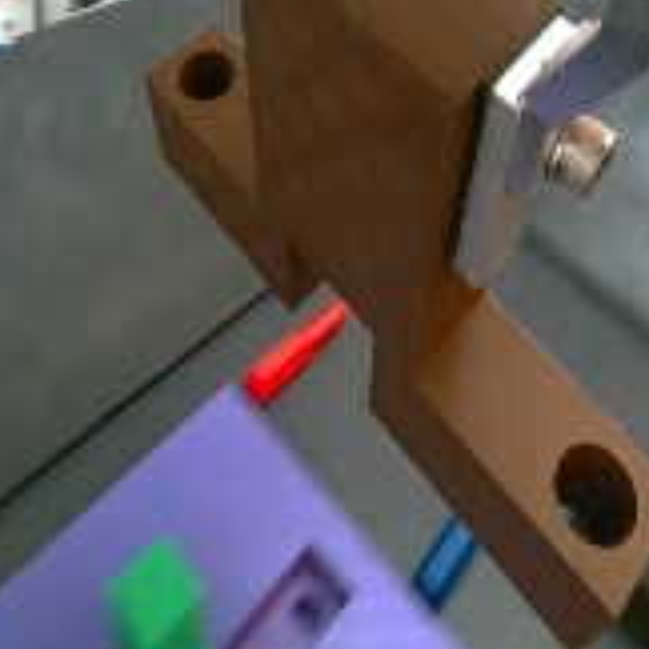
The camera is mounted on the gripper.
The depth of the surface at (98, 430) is four hundred fifty-seven millimetres.
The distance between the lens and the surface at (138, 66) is four hundred sixty-four millimetres.
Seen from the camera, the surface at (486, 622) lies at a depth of four hundred seventeen millimetres.
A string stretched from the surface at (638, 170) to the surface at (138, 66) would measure four hundred sixty-eight millimetres.
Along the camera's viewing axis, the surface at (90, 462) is four hundred forty-three millimetres out.
